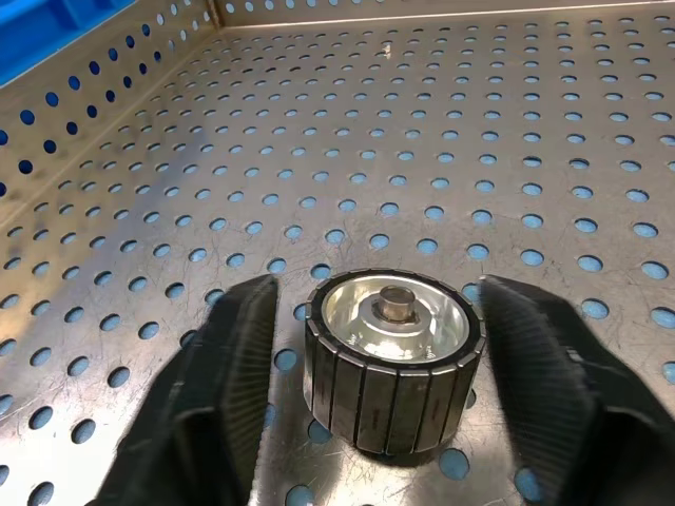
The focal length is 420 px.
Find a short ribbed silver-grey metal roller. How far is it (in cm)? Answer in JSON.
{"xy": [394, 339], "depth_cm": 8.6}
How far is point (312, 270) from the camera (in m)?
0.13
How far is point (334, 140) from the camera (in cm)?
17.7
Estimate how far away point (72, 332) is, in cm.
12.9
